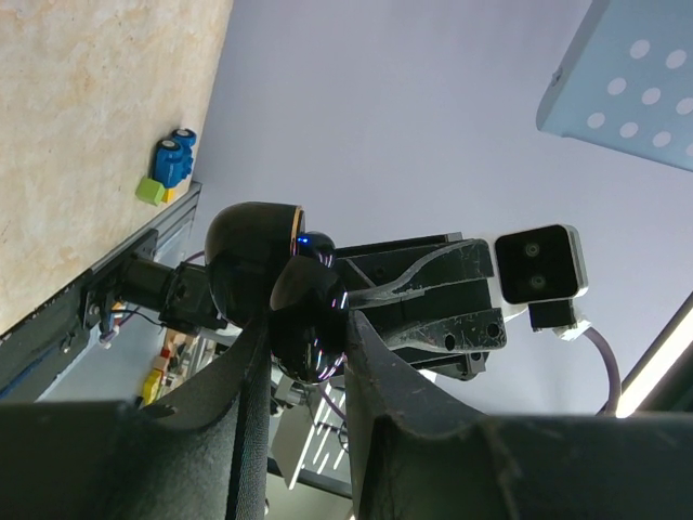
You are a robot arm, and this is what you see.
**Checking: how far is pixel [160, 329] from my camera right now?**
37.0 in.

**I'm trying to figure out how much farther back pixel [476, 68] is than pixel [400, 366]. Any idea?**
26.2 in.

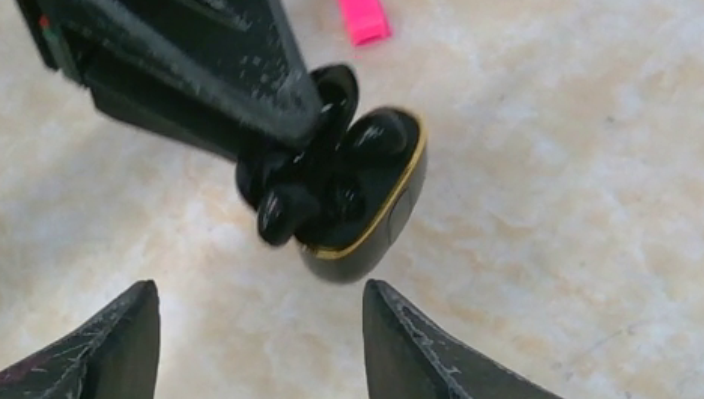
**Checking: how far is pixel [683, 44] from my camera right now?**
16.6 in.

